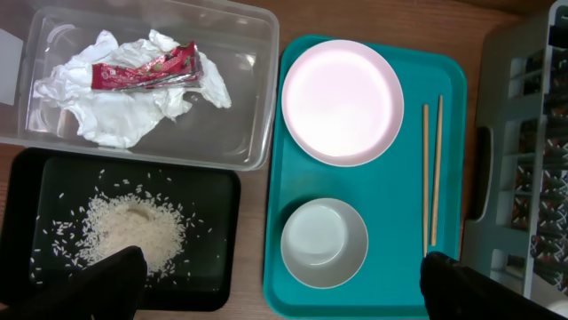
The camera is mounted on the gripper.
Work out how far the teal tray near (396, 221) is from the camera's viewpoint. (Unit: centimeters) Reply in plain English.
In this image, the depth of the teal tray near (396, 221) is roughly 45.2 cm.

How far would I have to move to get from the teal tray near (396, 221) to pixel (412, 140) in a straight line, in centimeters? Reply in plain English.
The distance from the teal tray near (396, 221) to pixel (412, 140) is 13.1 cm.

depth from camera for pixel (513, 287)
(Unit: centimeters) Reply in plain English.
Pixel (513, 287) has a depth from the camera of 38.9 cm.

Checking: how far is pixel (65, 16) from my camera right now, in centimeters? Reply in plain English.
Pixel (65, 16) appears at a camera distance of 37.9 cm.

